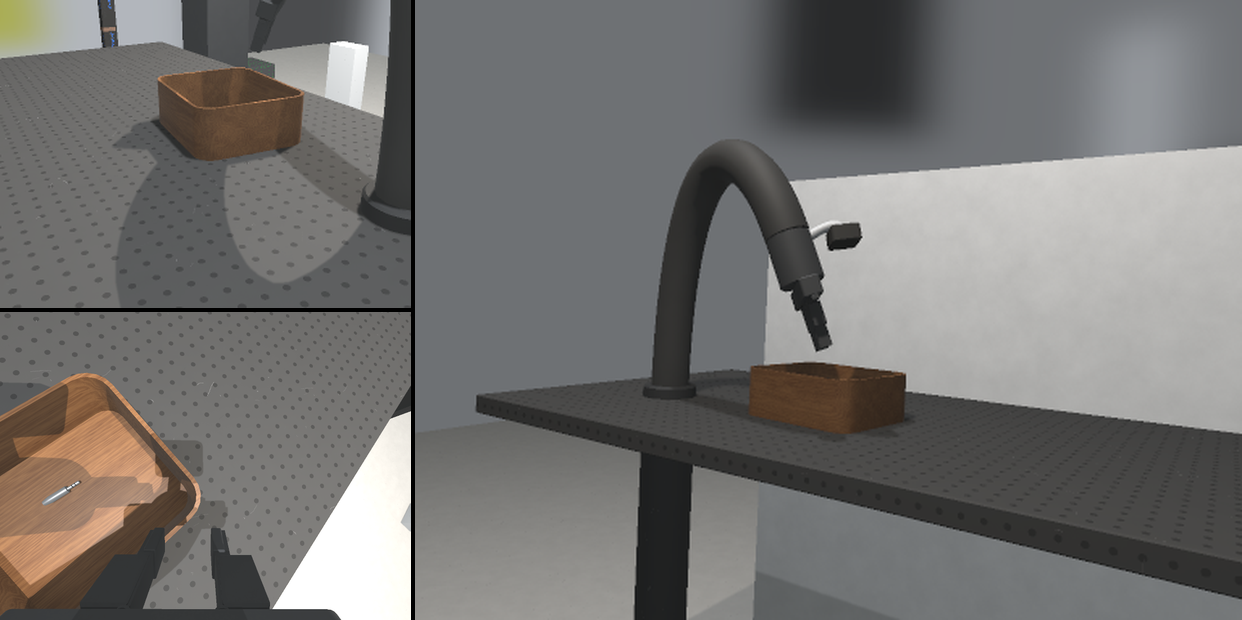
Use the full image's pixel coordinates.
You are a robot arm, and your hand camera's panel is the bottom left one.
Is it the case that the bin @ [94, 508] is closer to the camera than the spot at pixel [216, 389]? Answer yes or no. yes
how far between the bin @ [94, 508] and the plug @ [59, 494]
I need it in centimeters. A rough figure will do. Straight-line distance, the bin @ [94, 508] to the plug @ [59, 494]: 4 centimeters.
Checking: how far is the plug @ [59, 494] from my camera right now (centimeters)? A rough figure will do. The plug @ [59, 494] has a depth from the camera of 21 centimeters.
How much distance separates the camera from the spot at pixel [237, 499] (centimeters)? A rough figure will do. In camera coordinates, the spot at pixel [237, 499] has a depth of 26 centimeters.
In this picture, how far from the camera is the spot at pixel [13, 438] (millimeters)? The distance between the lens and the spot at pixel [13, 438] is 185 millimeters.
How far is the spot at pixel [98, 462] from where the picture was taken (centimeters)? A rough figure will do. From where the picture was taken, the spot at pixel [98, 462] is about 24 centimeters away.
